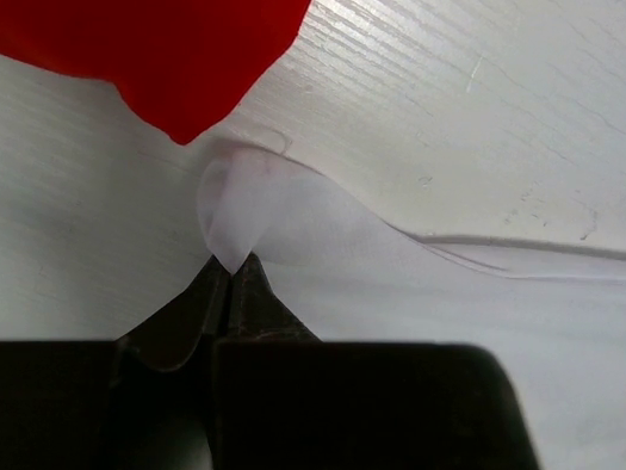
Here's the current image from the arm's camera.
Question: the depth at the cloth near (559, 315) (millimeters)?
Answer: 178 mm

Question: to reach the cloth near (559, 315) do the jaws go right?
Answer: yep

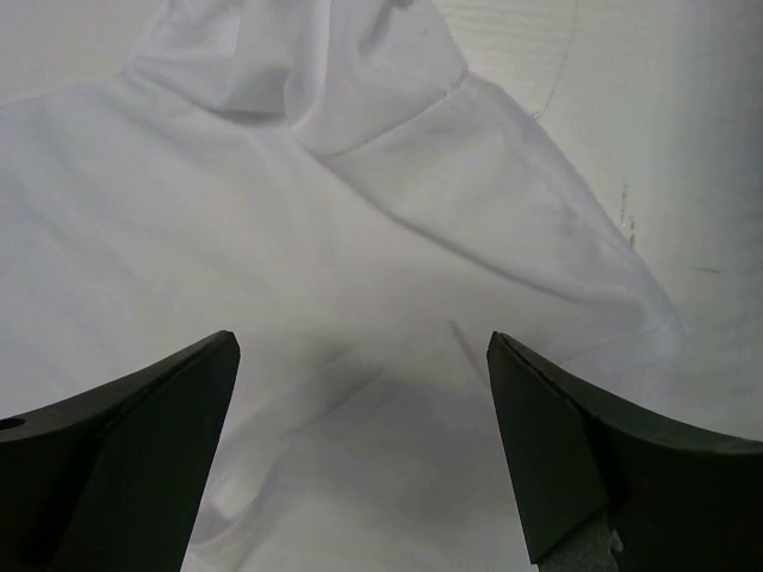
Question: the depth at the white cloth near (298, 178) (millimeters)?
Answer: 213 mm

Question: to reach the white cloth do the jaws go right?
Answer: nope

